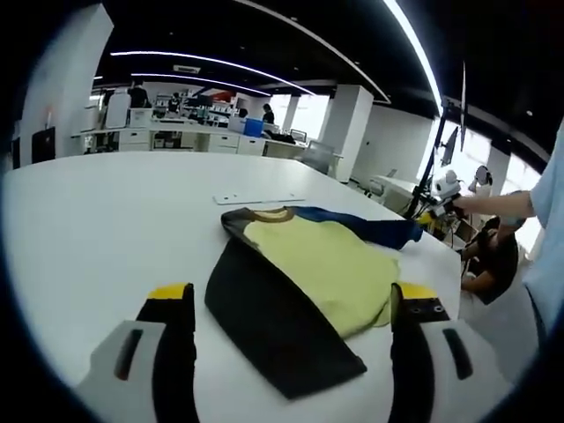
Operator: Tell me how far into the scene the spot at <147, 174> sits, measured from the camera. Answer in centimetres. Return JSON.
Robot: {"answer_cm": 45.9}
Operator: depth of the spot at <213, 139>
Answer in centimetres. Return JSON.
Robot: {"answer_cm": 204.6}
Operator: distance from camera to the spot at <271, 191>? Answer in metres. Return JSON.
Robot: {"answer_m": 0.593}
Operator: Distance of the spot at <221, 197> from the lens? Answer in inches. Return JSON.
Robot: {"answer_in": 17.9}
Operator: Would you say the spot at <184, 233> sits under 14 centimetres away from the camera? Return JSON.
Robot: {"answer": false}
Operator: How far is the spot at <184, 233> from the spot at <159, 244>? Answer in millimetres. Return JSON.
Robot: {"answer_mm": 54}
